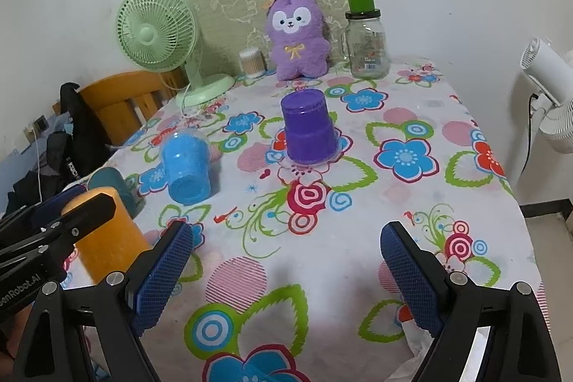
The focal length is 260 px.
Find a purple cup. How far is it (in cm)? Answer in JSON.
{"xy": [310, 130], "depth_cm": 29.6}
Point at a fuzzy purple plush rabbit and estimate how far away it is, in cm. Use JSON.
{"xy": [301, 51], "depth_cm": 53.8}
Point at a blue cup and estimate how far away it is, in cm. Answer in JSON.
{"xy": [184, 153], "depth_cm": 30.5}
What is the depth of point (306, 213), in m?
0.261
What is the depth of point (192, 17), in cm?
47.2
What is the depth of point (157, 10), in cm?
44.0
